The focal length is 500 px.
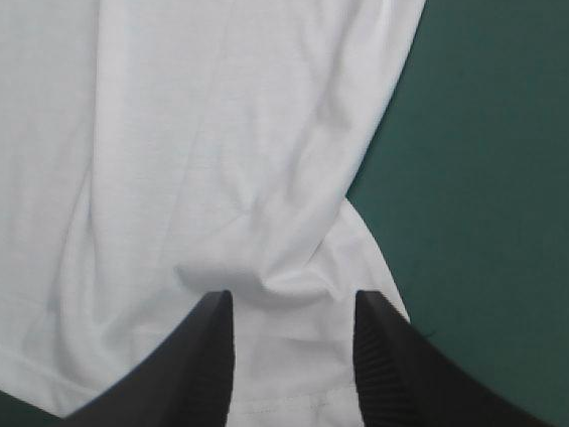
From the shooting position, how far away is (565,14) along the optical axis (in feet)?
0.990

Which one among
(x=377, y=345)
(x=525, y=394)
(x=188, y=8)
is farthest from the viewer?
(x=188, y=8)

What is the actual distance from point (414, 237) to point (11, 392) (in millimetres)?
250

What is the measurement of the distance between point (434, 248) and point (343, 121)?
92 millimetres

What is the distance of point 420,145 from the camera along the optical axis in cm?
29.5

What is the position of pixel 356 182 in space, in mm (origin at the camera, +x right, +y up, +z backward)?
(43, 18, -295)

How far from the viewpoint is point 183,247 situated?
30.1 centimetres

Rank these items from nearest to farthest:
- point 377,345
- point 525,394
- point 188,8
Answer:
point 377,345, point 525,394, point 188,8

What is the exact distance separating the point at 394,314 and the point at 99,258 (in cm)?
24.7

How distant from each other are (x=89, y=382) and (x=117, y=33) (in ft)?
0.759

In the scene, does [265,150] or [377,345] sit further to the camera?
[265,150]

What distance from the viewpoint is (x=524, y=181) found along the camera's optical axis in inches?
11.04

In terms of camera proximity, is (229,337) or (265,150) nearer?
(229,337)

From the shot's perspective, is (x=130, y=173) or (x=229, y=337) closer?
(x=229, y=337)

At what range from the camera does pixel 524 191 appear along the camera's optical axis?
10.99 inches

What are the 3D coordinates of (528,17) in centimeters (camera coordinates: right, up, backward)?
(15.0, 12.1, -30.5)

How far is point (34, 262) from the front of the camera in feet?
1.040

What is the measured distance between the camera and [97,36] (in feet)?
1.160

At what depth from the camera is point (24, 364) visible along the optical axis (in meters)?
0.300

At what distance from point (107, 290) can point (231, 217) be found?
88 mm

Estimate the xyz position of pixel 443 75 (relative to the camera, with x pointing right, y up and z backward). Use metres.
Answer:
(0.098, 0.085, -0.304)

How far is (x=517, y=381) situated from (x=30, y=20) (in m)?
0.396

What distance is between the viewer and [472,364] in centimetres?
26.1
